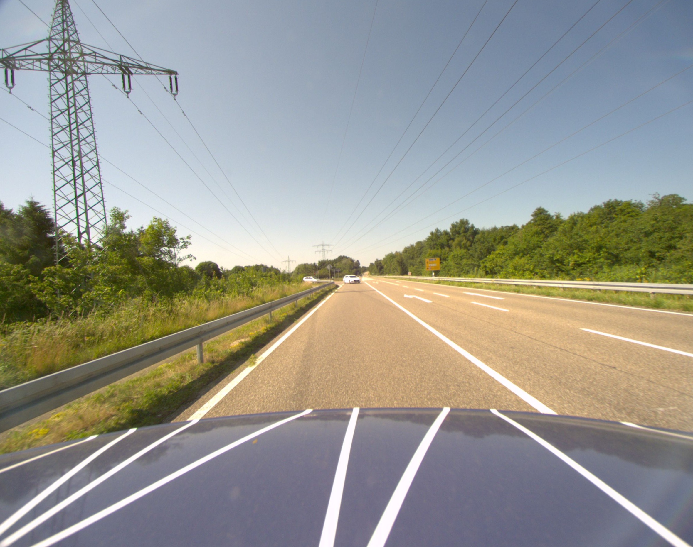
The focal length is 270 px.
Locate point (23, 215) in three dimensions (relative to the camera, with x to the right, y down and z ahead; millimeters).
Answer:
(-33116, -6003, 28968)

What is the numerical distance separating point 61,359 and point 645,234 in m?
56.1

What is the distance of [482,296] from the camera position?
1628 cm

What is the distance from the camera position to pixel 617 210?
197 ft

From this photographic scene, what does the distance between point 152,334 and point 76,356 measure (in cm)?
175

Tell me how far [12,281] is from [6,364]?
227 inches

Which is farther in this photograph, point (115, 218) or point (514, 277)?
point (514, 277)

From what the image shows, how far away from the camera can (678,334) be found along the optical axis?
19.2 feet

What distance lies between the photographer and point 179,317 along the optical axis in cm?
1081

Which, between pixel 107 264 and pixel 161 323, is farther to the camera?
pixel 107 264

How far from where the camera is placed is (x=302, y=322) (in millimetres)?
9709

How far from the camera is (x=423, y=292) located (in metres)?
21.2

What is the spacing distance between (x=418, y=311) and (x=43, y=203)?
1603 inches

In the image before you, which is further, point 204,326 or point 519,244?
point 519,244

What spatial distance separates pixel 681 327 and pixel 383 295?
14.1 m

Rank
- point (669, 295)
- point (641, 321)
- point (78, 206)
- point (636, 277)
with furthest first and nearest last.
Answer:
1. point (78, 206)
2. point (636, 277)
3. point (669, 295)
4. point (641, 321)

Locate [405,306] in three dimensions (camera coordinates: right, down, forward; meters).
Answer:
(2.93, 1.65, 13.05)

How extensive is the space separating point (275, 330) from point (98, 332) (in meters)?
4.83

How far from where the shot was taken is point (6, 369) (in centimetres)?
552

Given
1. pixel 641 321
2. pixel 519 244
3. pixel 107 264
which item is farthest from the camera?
pixel 519 244

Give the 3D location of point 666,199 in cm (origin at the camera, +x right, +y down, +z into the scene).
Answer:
(6537, -1517, 5186)

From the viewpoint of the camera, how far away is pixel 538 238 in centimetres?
4337

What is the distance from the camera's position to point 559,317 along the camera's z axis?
851cm
